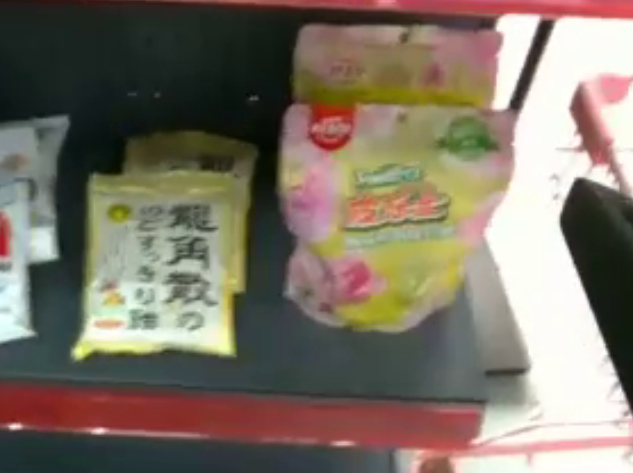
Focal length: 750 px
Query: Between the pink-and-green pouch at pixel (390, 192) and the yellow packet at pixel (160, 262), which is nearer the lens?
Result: pink-and-green pouch
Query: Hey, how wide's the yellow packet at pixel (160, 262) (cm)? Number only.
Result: 12
